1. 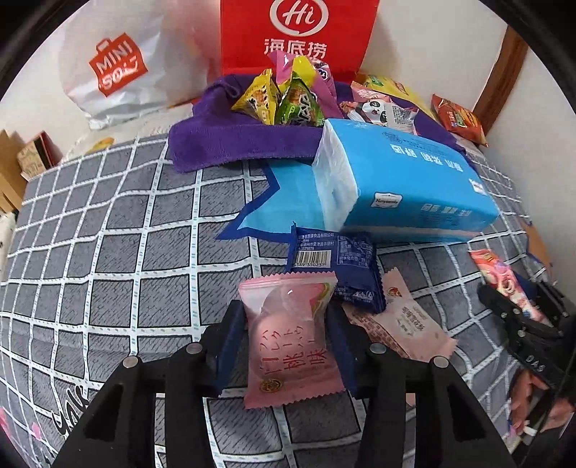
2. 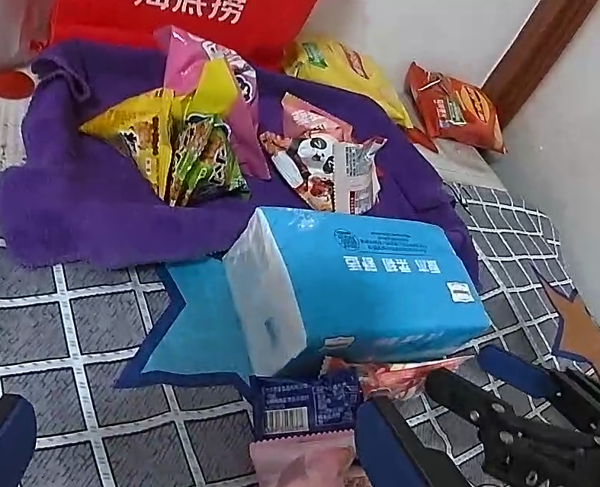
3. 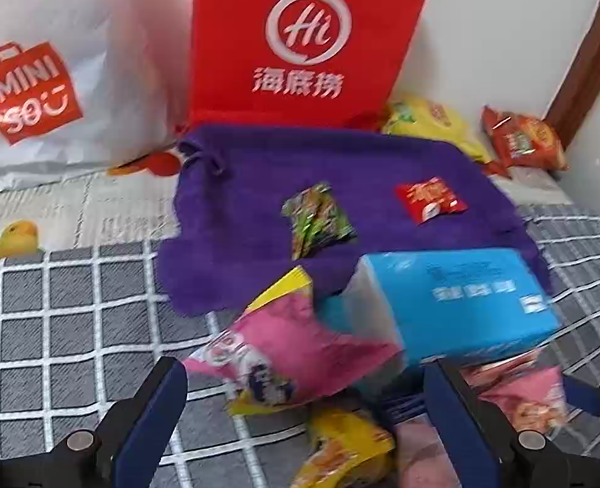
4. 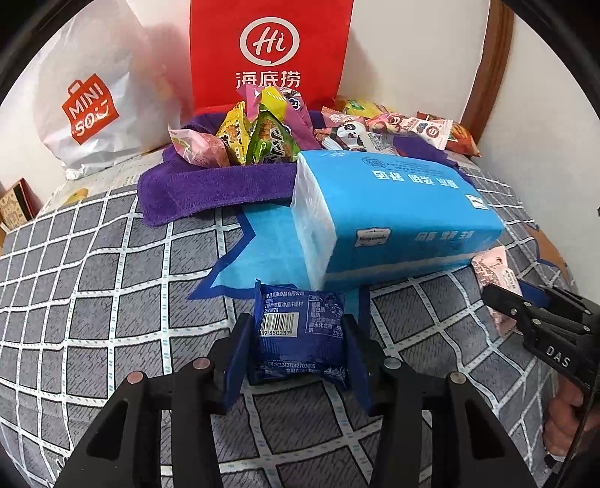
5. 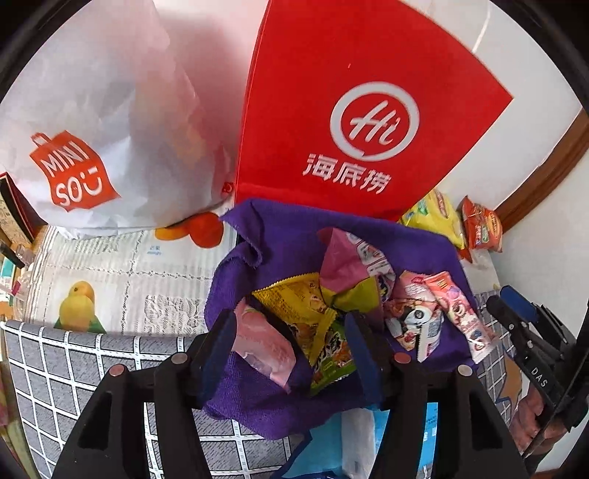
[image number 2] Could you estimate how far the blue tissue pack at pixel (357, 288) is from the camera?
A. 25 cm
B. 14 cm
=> A
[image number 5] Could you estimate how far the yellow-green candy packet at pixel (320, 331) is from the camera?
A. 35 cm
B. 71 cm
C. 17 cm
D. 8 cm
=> C
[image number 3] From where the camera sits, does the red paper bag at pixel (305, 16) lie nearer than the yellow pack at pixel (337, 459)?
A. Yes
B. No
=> B
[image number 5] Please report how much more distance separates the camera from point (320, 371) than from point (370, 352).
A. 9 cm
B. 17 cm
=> A
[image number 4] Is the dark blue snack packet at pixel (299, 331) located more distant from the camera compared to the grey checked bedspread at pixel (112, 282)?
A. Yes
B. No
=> B
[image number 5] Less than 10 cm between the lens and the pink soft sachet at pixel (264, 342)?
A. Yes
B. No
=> B
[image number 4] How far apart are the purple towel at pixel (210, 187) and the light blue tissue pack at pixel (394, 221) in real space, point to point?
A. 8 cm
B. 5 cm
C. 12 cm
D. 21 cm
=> C
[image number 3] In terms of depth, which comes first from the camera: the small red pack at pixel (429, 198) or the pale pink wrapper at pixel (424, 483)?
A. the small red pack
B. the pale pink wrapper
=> B
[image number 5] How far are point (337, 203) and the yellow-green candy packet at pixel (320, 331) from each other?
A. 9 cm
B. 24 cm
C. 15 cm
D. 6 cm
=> C
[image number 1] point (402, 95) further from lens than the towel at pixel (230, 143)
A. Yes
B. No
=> A
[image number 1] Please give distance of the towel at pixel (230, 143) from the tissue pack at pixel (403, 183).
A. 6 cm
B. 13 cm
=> B
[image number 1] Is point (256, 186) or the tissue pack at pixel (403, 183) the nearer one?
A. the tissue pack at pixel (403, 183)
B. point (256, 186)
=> A
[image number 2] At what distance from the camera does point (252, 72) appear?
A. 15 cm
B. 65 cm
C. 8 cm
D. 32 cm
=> D
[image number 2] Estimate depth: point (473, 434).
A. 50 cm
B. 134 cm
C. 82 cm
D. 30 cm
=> D
